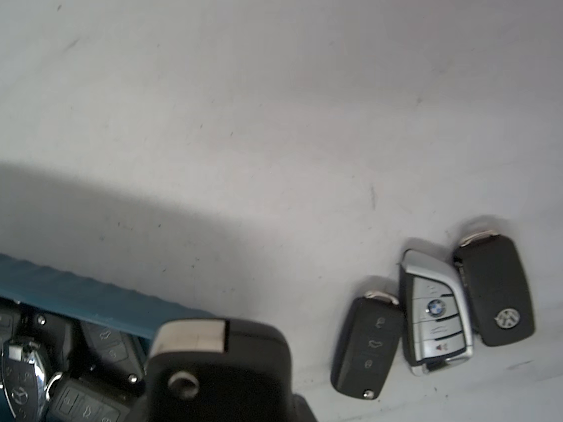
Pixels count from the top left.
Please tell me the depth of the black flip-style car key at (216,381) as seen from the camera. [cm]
Approximately 6.4 centimetres.
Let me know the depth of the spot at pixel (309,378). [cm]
Approximately 24.0 centimetres.
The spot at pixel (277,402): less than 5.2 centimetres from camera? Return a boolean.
False
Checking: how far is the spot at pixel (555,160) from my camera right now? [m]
Approximately 0.236 metres.
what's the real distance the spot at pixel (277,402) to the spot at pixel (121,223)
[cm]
Approximately 18.2 centimetres.
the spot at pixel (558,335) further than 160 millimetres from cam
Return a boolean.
True
